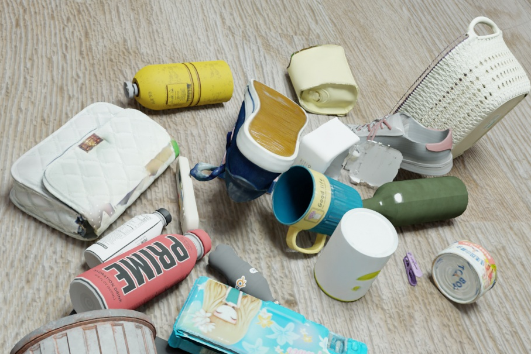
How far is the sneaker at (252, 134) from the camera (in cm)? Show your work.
Opposite edges: (293, 101), (230, 197)
True size across the line of sight ≈ 16.7 cm
Size in the image = √((293 − 230)² + (197 − 101)²) = 115 px
Focal length ≈ 540 px
Depth = focal length × true size / size in the image = 540 × 16.7 / 115 = 78.4 cm
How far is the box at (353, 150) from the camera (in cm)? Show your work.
Opposite edges: (302, 137), (398, 171)
True size across the line of sight ≈ 15.9 cm
Size in the image = √((398 − 302)² + (171 − 137)²) = 102 px
Depth = focal length × true size / size in the image = 540 × 15.9 / 102 = 84.2 cm
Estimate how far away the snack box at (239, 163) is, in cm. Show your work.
Opposite edges: (243, 109), (251, 199)
True size across the line of sight ≈ 14.4 cm
Size in the image = √((251 − 243)² + (199 − 109)²) = 90 px
Depth = focal length × true size / size in the image = 540 × 14.4 / 90 = 86.4 cm
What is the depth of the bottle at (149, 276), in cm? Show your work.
Opposite edges: (72, 307), (211, 239)
True size across the line of sight ≈ 18.0 cm
Size in the image = √((211 − 72)² + (307 − 239)²) = 155 px
Depth = focal length × true size / size in the image = 540 × 18.0 / 155 = 62.7 cm
